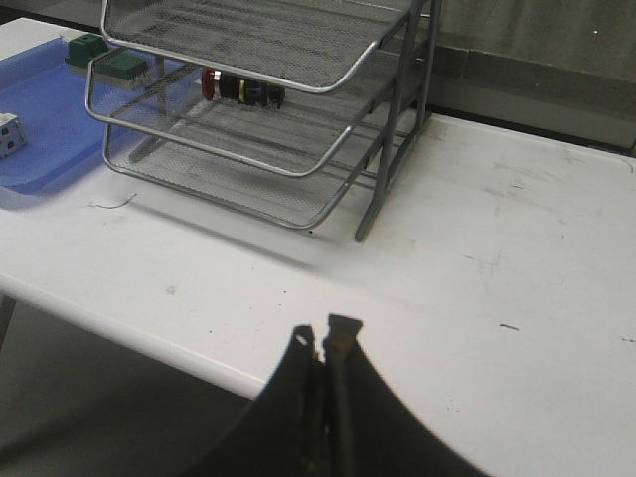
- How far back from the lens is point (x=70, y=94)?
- around 66.9cm
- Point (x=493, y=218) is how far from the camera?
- around 52.1cm
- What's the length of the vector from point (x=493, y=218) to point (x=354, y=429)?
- around 48.6cm
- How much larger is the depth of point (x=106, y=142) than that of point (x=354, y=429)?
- around 42.4cm
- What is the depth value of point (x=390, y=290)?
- around 43.5cm
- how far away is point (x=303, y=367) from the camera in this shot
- around 9.0cm
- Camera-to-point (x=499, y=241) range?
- around 49.2cm
